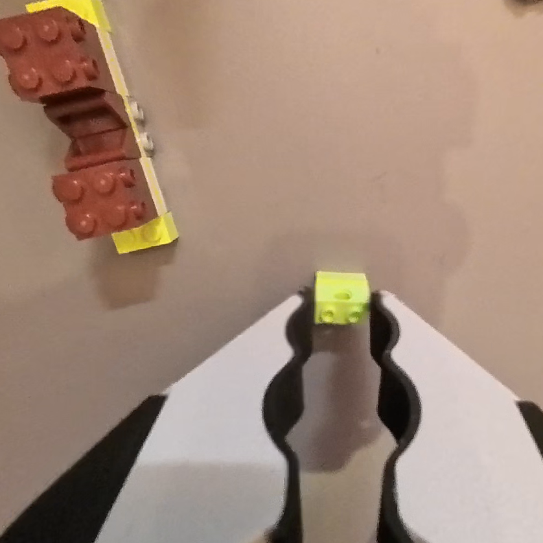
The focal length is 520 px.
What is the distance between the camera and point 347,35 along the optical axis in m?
0.154

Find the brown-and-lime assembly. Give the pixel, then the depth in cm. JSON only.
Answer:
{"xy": [89, 124], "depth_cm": 15.1}

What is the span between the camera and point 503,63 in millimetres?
151

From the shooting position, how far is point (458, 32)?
15.1 centimetres

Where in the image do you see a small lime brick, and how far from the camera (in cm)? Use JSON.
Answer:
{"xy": [340, 297], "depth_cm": 15.1}

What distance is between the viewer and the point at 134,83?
163 millimetres

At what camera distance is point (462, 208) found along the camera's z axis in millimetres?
161
